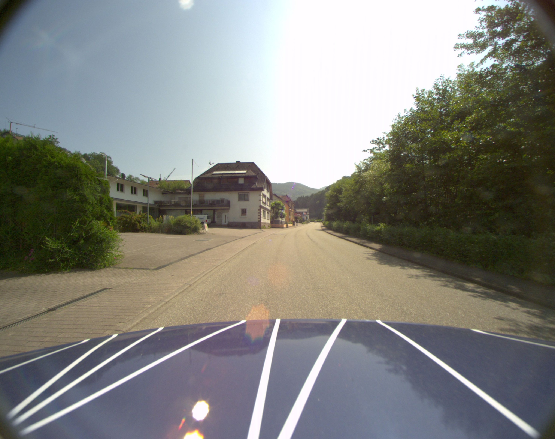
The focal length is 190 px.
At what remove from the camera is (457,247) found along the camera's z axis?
6677mm

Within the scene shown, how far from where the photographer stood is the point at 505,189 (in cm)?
660

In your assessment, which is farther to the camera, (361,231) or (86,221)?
(361,231)

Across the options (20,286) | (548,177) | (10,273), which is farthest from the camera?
(548,177)

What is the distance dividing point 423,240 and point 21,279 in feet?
44.0

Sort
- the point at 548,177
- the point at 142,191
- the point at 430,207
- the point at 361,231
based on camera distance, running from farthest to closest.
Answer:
1. the point at 142,191
2. the point at 361,231
3. the point at 430,207
4. the point at 548,177

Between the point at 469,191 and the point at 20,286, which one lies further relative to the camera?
the point at 469,191

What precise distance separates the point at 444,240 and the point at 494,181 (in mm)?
2604

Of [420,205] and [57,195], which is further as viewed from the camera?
[420,205]

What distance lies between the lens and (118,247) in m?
6.34

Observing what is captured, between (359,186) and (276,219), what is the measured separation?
1224 inches

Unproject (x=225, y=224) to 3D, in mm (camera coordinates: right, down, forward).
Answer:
(-9193, 445, 33747)

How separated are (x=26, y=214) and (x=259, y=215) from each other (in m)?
27.6

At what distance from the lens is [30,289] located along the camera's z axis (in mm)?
4498

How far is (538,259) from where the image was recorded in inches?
177

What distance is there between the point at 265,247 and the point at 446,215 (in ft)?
33.5

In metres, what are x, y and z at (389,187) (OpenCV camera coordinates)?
(7.81, -2.40, 13.77)

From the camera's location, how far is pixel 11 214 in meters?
5.48

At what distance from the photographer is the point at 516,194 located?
656cm

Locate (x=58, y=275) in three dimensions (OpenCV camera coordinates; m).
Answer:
(-6.00, 1.48, 5.32)

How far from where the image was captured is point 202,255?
916 cm

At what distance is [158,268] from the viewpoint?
6.63 meters

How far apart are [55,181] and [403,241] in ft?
44.9
